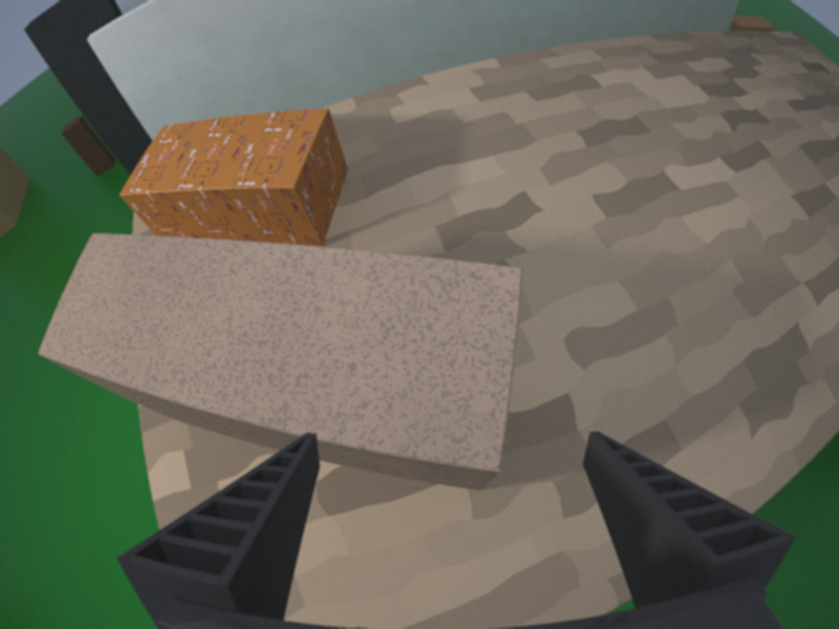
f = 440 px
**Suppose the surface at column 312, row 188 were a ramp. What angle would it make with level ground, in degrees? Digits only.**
90

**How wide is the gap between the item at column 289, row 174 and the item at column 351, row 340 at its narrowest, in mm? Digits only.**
96

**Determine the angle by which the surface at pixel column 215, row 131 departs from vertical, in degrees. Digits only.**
90

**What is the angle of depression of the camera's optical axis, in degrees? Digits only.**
64

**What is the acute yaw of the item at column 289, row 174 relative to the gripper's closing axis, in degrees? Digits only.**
8

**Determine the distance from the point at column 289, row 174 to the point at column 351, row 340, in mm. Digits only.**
206

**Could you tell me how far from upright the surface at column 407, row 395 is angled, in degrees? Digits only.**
90

